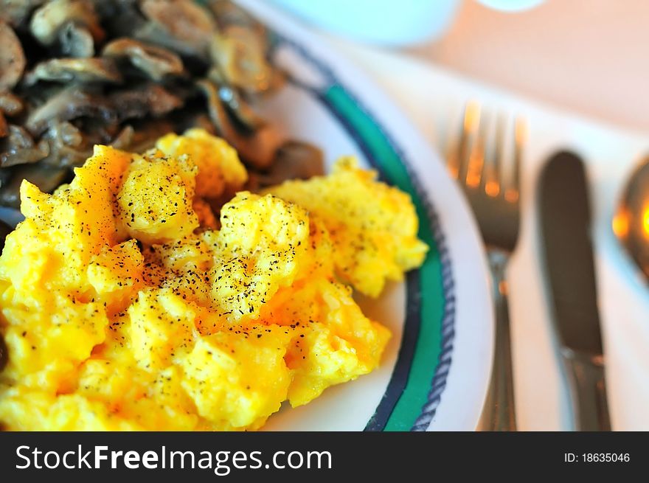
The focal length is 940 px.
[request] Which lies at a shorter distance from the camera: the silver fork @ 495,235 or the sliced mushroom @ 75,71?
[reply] The sliced mushroom
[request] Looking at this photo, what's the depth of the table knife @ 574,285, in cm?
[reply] Around 34.7 cm
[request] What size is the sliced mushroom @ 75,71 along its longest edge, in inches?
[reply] Around 1.2 in
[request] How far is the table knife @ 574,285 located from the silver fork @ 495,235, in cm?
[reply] Around 3.4 cm
